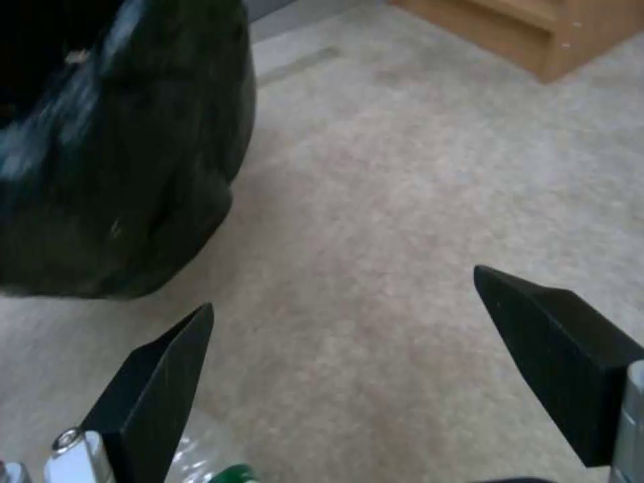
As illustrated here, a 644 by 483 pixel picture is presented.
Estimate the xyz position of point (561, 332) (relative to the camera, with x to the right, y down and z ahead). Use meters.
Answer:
(0.061, 0.018, 0.084)

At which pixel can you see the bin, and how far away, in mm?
[114, 167], 170 mm

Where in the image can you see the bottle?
(225, 471)

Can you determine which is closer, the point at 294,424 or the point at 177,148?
the point at 177,148

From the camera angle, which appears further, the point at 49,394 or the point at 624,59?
the point at 624,59

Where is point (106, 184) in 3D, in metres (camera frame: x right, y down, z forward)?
(-0.113, -0.020, 0.171)

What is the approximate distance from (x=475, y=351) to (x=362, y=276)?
4.34 inches

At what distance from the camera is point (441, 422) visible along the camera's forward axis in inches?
9.55

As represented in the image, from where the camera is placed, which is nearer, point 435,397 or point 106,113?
point 106,113

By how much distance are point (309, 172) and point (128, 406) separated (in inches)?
13.93

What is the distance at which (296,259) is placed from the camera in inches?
13.43

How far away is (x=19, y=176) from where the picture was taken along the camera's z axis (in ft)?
0.500

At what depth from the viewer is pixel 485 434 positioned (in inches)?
9.28

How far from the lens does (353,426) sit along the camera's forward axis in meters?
0.246

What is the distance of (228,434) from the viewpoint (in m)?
0.249

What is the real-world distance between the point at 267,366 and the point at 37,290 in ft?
0.520

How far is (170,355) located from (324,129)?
1.328 feet

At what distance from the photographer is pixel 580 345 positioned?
0.258ft

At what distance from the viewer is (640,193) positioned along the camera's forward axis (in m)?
0.359
